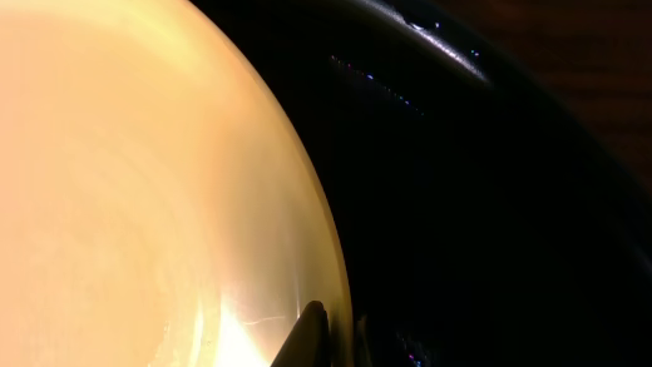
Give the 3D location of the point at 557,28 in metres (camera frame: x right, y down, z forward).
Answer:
(0.056, -0.038, 0.098)

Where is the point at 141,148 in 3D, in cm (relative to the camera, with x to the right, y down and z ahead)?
(-4.6, -0.9, 10.0)

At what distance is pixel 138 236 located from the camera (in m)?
0.10

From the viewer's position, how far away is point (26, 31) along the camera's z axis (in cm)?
10.0

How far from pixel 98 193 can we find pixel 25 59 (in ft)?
0.12

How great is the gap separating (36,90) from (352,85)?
0.08 meters

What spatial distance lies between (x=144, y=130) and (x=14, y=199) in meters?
0.04

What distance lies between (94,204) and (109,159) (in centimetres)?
1.2

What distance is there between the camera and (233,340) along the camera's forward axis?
103 mm

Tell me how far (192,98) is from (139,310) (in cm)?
5.6

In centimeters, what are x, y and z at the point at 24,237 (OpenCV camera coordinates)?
(-7.9, 1.4, 10.7)

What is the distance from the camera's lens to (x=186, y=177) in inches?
3.91

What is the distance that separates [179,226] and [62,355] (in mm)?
50

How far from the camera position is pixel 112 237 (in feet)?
0.34

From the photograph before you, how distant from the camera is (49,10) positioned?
0.10m

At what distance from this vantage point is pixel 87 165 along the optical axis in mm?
103

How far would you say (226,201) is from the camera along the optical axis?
98 mm

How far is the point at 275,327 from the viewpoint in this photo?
0.10 metres
